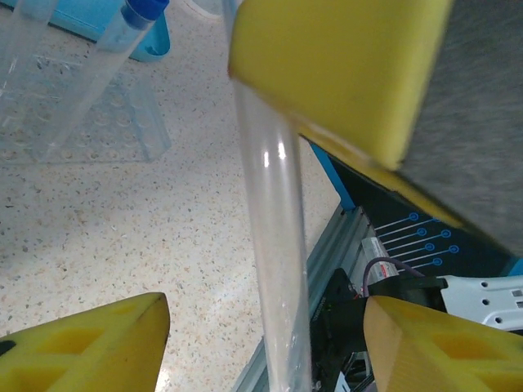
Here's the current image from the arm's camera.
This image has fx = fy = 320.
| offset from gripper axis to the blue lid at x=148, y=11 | 5 cm left and 8 cm up |
